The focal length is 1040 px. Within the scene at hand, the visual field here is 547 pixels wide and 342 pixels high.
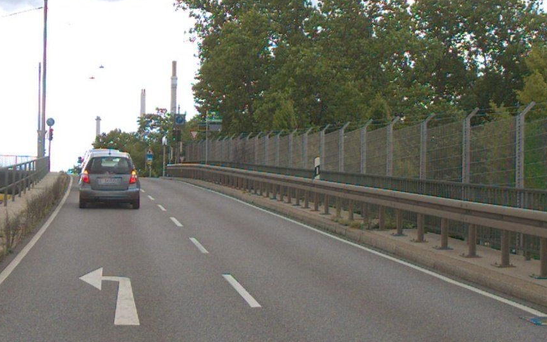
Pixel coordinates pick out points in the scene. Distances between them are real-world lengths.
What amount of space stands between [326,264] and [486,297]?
3.72 meters

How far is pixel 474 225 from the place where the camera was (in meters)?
16.2

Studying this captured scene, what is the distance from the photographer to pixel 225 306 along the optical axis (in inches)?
456

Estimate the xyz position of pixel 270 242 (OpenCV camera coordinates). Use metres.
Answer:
(-0.07, 1.30, 20.00)

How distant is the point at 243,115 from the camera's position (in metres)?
60.9

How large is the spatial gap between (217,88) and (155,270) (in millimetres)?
46876

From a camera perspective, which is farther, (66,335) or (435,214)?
(435,214)

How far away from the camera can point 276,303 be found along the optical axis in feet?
38.9

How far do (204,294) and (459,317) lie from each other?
9.72 feet

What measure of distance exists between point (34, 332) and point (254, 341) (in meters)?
2.02

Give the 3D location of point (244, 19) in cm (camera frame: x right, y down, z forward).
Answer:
(-167, -830, 5980)

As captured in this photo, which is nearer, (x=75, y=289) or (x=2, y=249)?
(x=75, y=289)

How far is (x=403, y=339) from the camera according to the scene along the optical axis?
956 centimetres

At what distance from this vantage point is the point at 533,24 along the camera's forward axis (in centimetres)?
8083

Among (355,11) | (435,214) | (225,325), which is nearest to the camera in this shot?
(225,325)

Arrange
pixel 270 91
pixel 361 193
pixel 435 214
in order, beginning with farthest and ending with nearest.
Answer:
1. pixel 270 91
2. pixel 361 193
3. pixel 435 214

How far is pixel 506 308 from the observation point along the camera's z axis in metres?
11.9

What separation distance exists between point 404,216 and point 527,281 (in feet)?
30.2

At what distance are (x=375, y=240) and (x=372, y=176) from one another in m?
5.66

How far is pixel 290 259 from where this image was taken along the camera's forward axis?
16.7m

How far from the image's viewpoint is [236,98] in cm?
6132

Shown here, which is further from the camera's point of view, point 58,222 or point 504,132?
point 58,222

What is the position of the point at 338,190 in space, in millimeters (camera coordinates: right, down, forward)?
(1546, 443, 25292)
